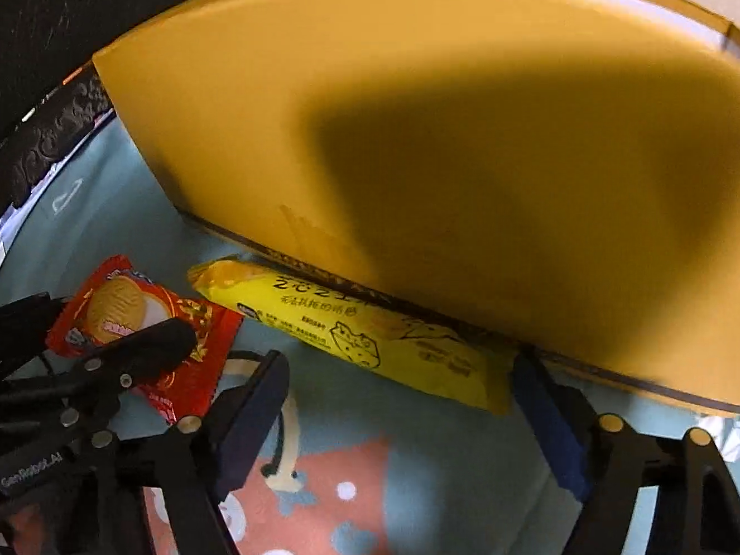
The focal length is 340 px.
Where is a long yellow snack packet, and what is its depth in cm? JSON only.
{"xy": [428, 357], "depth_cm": 10.9}
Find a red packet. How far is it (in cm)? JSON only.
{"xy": [119, 302], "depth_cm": 10.9}
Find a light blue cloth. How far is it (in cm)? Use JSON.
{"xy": [478, 518], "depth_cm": 9.2}
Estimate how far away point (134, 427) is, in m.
0.111
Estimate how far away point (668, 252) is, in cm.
5.4
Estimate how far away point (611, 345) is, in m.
0.087
